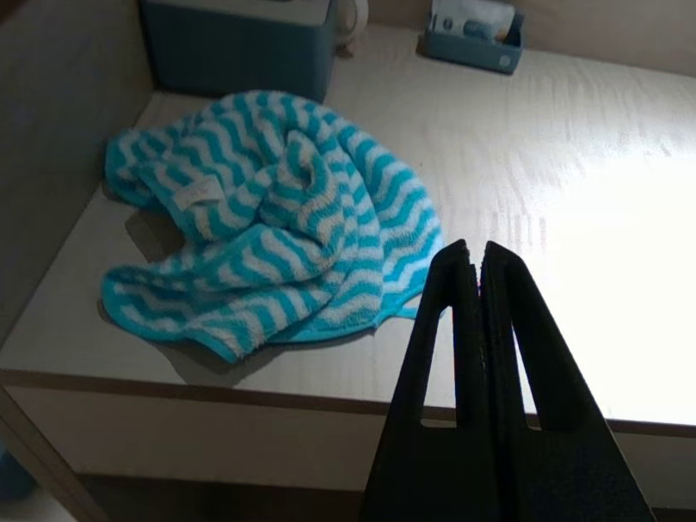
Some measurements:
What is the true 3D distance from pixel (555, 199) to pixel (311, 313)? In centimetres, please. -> Roughly 27.8 centimeters.
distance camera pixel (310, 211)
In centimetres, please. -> Roughly 37.3 centimeters.
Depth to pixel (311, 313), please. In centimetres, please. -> Roughly 37.8 centimeters.
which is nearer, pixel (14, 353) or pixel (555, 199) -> Pixel (14, 353).
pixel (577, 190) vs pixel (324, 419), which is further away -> Pixel (577, 190).
